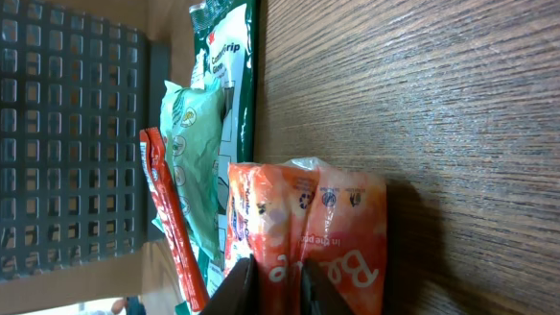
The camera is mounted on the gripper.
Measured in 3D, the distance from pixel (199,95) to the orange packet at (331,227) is 0.13 m.
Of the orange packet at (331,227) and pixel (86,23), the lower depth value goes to the orange packet at (331,227).
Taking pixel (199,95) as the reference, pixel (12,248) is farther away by 0.18 m.
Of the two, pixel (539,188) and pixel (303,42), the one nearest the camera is pixel (539,188).
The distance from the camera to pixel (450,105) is 0.09 m.
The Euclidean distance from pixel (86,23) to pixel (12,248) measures 0.30 m.
